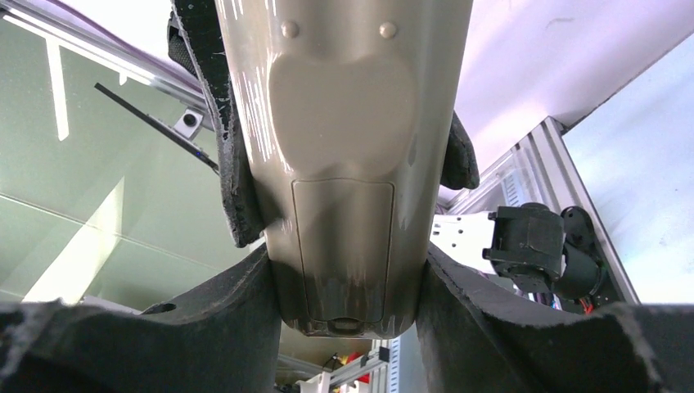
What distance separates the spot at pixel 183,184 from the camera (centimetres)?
113.3 cm
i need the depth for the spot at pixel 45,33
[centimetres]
62.1 cm
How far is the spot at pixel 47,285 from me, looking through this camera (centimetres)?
168.6 cm
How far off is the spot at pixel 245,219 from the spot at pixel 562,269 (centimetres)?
40.7 cm
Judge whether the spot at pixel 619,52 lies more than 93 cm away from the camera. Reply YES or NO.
NO
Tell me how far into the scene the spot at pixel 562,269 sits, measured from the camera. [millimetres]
389 mm
